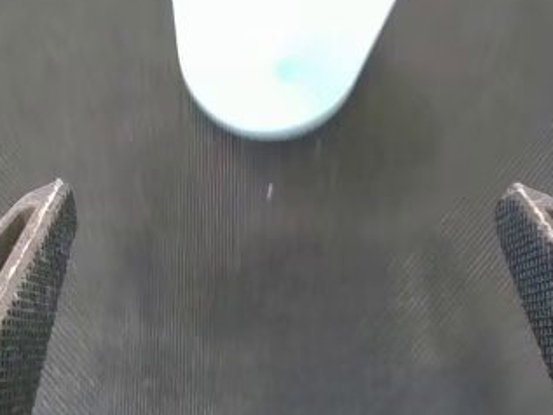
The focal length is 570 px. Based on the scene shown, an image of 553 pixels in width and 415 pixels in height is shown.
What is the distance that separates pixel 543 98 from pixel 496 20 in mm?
41

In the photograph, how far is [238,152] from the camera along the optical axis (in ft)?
0.706

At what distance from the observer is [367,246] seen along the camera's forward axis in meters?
0.206

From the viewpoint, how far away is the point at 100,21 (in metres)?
0.231

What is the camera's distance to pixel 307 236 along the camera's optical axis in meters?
0.205

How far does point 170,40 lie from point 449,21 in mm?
120

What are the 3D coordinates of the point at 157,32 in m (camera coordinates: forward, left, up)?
(0.232, 0.049, 0.072)

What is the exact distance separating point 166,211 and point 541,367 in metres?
0.141

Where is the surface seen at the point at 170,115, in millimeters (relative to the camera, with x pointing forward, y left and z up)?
(218, 42, 35)

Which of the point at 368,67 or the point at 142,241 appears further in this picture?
the point at 368,67

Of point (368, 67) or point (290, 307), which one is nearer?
point (290, 307)

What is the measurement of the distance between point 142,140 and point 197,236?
0.145 feet

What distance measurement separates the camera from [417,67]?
23.9cm

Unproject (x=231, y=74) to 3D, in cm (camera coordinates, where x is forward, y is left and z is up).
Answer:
(17.6, 1.4, 4.1)

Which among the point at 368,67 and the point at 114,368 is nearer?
the point at 114,368

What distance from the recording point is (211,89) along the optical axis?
193 millimetres

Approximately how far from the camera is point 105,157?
0.682 ft

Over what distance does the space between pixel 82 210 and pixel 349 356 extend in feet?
0.351

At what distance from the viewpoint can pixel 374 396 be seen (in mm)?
186

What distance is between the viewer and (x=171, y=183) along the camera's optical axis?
0.207m

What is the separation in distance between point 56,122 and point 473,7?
18.3 centimetres
